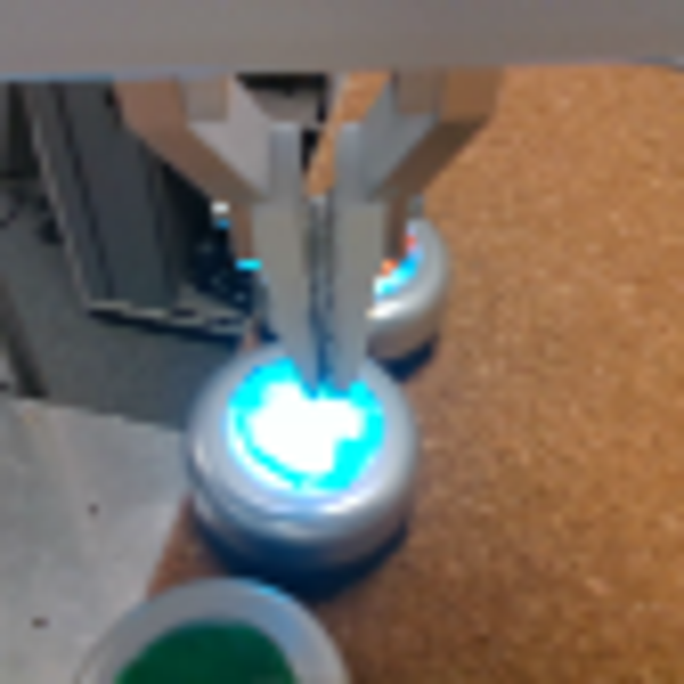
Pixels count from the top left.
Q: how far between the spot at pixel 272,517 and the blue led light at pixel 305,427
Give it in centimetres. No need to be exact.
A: 3
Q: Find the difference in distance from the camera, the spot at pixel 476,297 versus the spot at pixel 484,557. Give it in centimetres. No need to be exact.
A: 7
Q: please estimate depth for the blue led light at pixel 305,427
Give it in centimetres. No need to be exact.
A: 24
